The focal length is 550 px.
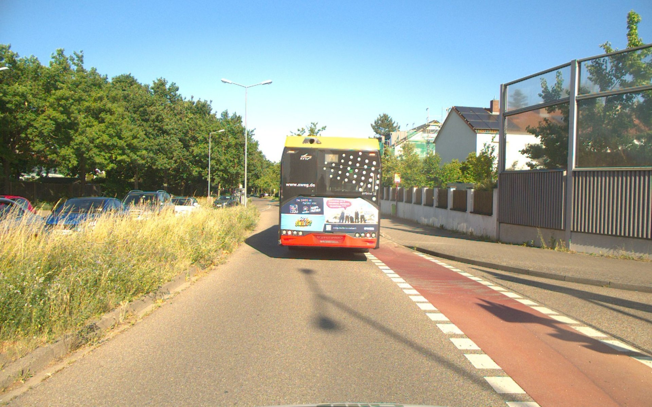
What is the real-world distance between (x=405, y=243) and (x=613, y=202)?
7.81 meters

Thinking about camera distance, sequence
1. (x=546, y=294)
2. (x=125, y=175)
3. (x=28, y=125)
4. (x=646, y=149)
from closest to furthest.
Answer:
(x=546, y=294) → (x=646, y=149) → (x=28, y=125) → (x=125, y=175)

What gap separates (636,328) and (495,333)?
200 centimetres

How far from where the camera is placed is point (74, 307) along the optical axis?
19.6 feet

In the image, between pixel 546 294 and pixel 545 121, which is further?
pixel 545 121

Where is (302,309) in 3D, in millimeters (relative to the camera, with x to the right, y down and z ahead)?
(-411, 1502, 7875)

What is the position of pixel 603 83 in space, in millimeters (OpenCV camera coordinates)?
(7773, -3184, 15676)

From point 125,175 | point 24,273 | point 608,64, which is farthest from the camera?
point 125,175

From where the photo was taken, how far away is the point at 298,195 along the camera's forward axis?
43.7 ft

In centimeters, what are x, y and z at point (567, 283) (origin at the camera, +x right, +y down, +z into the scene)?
(497, 167, 1155)

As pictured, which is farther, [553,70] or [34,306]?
[553,70]

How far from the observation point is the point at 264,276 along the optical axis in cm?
1106

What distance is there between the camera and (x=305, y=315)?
7.41m

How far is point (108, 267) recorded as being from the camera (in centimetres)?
720

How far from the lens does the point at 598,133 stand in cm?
1581

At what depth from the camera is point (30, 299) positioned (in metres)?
5.51

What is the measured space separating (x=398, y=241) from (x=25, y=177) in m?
36.7

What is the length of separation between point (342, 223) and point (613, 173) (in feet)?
25.8

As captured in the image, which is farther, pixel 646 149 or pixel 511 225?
pixel 511 225

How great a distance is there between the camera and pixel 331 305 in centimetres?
826

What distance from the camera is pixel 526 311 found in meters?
8.02

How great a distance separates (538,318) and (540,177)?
11236 mm

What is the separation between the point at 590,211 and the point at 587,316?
8.98 metres
